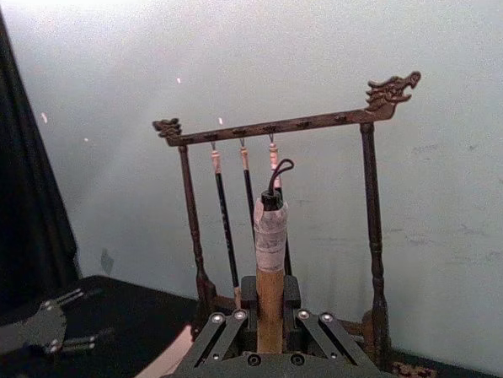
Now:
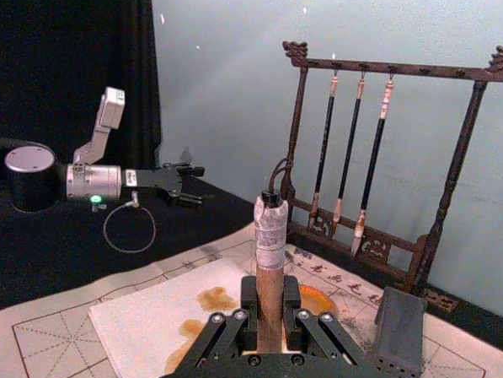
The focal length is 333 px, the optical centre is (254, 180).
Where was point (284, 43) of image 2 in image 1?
[154, 123]
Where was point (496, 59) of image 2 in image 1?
[372, 96]
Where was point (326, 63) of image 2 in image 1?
[201, 137]
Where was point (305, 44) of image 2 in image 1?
[176, 120]
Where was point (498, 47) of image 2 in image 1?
[370, 83]
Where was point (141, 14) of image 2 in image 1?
[19, 119]
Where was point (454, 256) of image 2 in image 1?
[414, 312]
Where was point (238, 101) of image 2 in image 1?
[141, 189]
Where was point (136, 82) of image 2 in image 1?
[28, 189]
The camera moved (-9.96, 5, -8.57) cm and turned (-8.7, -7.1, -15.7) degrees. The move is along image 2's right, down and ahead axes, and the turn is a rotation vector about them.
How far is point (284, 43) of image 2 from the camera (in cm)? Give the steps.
Match in image 1: (154, 123)
Lens distortion: small
With the camera's turn undone = (154, 123) rotated by (8.7, 7.1, 15.7) degrees = (220, 52)
Parallax in x = 220 - 284 = -64 px
Pixels from centre = 220 - 254 = -34 px
Depth = (focal length * move right - pixels from centre * move ahead) / parallax = (333 * (-9.96) - (-34) * (-8.57)) / (-64) = (-3316.68 - 291.38) / (-64) = -3608.06 / (-64) = 56.4 cm
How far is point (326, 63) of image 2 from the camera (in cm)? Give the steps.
Match in image 1: (201, 137)
Lens distortion: small
With the camera's turn undone = (201, 137) rotated by (8.7, 7.1, 15.7) degrees = (262, 78)
Parallax in x = 262 - 326 = -64 px
Pixels from centre = 262 - 254 = 8 px
Depth = (focal length * move right - pixels from centre * move ahead) / parallax = (333 * (-9.96) - 8 * (-8.57)) / (-64) = (-3316.68 - (-68.56)) / (-64) = -3248.12 / (-64) = 50.8 cm
